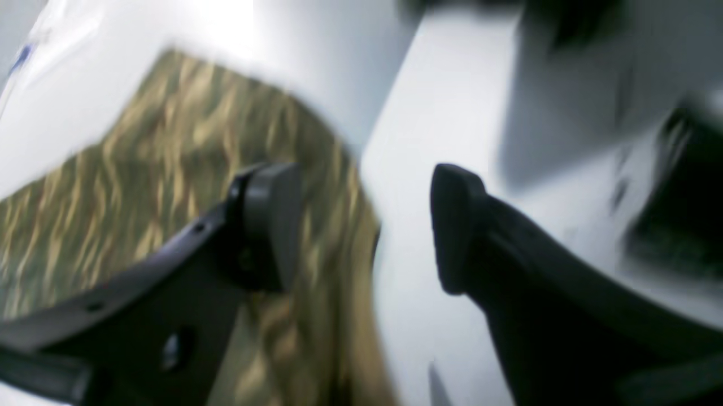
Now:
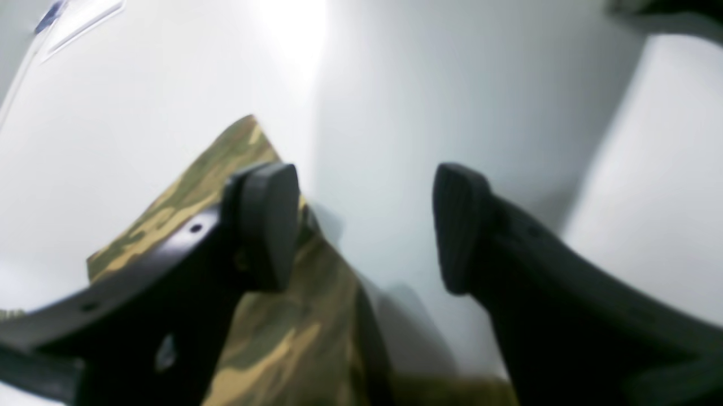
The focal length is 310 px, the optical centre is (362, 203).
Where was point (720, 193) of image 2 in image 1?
[437, 96]
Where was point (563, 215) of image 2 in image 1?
[371, 120]
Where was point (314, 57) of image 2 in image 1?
[235, 59]
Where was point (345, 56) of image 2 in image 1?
[255, 57]
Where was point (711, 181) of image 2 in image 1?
[434, 92]
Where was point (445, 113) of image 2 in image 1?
[314, 81]
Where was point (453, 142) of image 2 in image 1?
[319, 95]
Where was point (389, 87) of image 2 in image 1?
[282, 71]
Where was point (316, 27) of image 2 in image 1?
[235, 41]
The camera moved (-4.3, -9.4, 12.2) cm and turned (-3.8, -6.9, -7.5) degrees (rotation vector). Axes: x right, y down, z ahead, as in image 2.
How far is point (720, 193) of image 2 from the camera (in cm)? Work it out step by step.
In image 1: (437, 96)
Lens distortion: too large to triangulate
Estimated depth ~ 12.8 cm
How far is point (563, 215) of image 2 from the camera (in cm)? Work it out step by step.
In image 1: (371, 120)
Lens distortion: small
Without the rotation = (371, 120) rotated by (3.8, 6.9, 7.5) degrees = (422, 101)
Shift in x = 422 - 563 = -141 px
Pixels from centre = 422 - 362 = 60 px
Depth = (focal length * move right - pixels from centre * move ahead) / shift = (310 * (-4.3) - 60 * 12.2) / (-141) = (-1333 - 732) / (-141) = -2065 / (-141) = 14.6 cm
